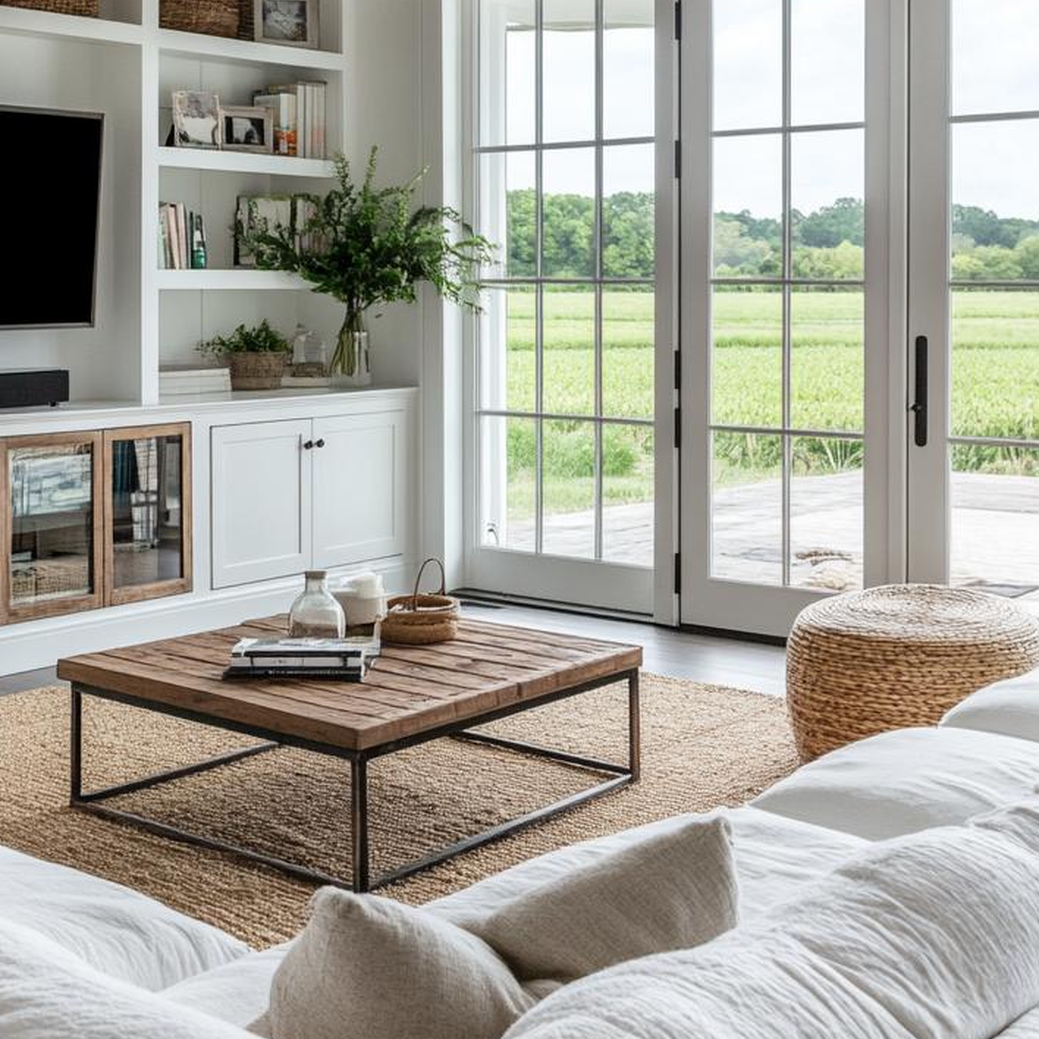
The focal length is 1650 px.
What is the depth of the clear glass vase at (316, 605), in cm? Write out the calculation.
Edges: (316, 570), (316, 640)
Actual size ≈ 14.9 cm
Size in the image = 640 - 570 = 70 px
Depth = focal length * actual size / size in the image = 1650 * 14.9 / 70 = 351.2 cm
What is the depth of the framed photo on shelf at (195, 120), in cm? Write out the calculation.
Edges: (195, 92), (195, 148)
Actual size ≈ 18.9 cm
Size in the image = 148 - 92 = 56 px
Depth = focal length * actual size / size in the image = 1650 * 18.9 / 56 = 556.9 cm
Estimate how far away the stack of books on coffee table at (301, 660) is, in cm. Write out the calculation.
Edges: (229, 657), (374, 661)
Actual size ≈ 28.6 cm
Size in the image = sqrt((374 - 229)^2 + (661 - 657)^2) = 145 px
Depth = focal length * actual size / size in the image = 1650 * 28.6 / 145 = 325.4 cm
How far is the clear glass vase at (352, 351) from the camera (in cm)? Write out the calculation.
Edges: (352, 309), (354, 385)
Actual size ≈ 26.9 cm
Size in the image = sqrt((354 - 352)^2 + (385 - 309)^2) = 76 px
Depth = focal length * actual size / size in the image = 1650 * 26.9 / 76 = 584.0 cm
